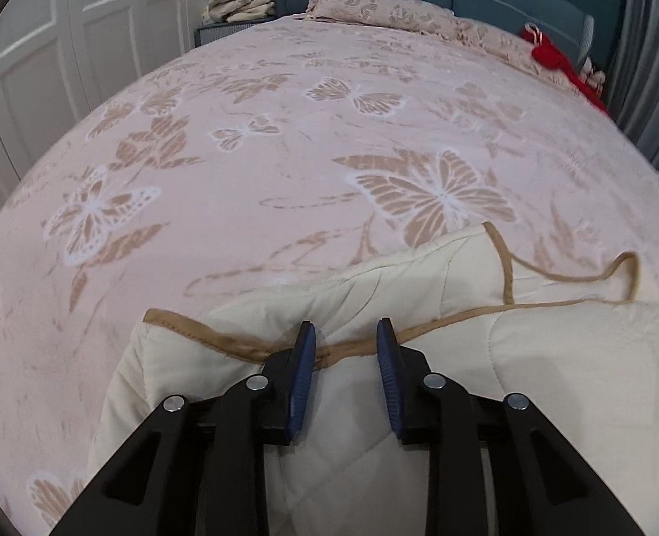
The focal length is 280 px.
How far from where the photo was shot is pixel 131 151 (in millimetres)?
206

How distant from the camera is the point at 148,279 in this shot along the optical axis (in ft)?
0.443

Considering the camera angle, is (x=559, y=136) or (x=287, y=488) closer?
(x=287, y=488)

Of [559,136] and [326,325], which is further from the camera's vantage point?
[559,136]

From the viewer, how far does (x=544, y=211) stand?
0.198 metres

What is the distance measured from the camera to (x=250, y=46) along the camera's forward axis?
0.463m

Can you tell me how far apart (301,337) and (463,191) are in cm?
17.2

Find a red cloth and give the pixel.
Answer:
(561,62)

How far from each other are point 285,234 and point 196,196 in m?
0.073

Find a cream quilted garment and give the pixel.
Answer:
(551, 363)

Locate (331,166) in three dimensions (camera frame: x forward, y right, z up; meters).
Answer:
(0.203, 0.001, 0.076)

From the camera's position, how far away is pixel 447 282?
0.450 feet

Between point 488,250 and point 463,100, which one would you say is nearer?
point 488,250

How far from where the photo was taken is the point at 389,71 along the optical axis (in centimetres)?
38.2

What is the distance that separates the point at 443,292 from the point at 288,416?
0.100 meters

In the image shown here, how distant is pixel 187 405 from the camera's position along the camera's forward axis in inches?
2.60

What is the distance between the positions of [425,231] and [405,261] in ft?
0.127

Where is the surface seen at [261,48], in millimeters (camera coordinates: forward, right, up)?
(449, -151, 456)

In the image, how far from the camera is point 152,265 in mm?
140
